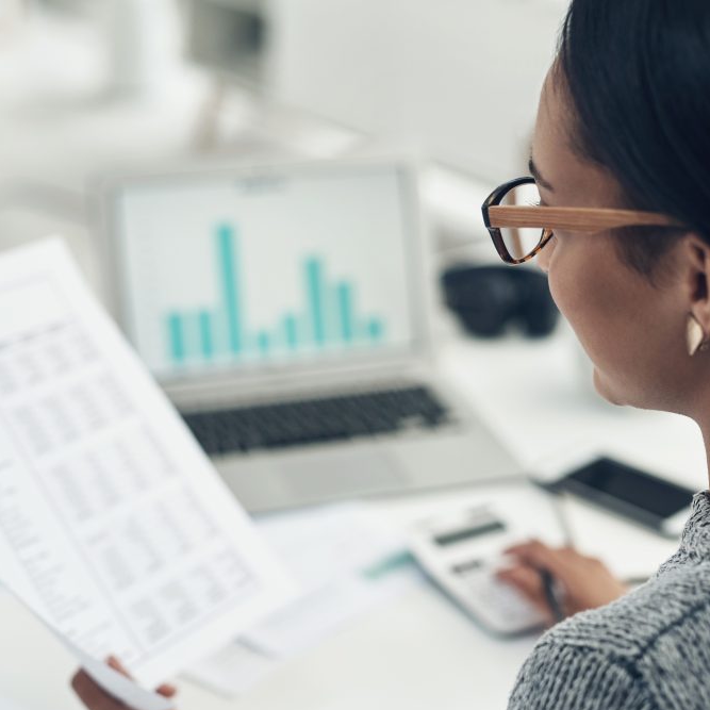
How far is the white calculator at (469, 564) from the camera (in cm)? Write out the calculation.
Edge pixels: (466, 509), (508, 639)
Physical size across the view ≈ 13.1 cm
Apparent size = √((508 - 466)² + (639 - 509)²) = 137 px
Focal length ≈ 1170 px
Distance = focal length × physical size / apparent size = 1170 × 13.1 / 137 = 111.9 cm
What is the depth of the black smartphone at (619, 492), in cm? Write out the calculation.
Edge pixels: (548, 482), (679, 534)
Physical size across the view ≈ 15.2 cm
Apparent size = √((679 - 548)² + (534 - 482)²) = 141 px
Distance = focal length × physical size / apparent size = 1170 × 15.2 / 141 = 126.1 cm
